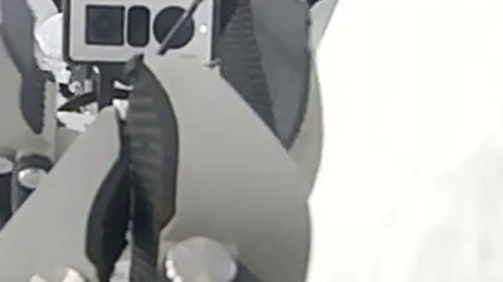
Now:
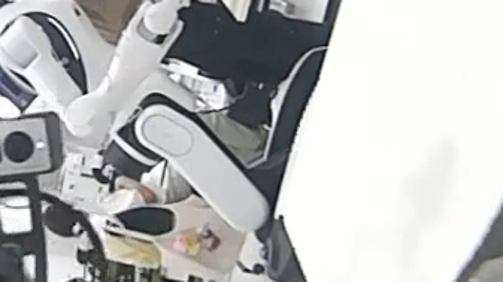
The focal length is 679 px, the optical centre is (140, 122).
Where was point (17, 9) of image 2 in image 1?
out of view
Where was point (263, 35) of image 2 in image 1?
out of view
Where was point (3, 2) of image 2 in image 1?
out of view
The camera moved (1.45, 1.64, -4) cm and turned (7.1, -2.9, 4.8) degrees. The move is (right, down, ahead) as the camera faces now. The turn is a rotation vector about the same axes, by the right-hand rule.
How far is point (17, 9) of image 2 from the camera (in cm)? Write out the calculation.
Same point in image 1: out of view, so can't triangulate
Depth ≈ 187.6 cm
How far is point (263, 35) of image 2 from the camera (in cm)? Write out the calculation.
Same point in image 1: out of view, so can't triangulate
Depth ≈ 215.9 cm
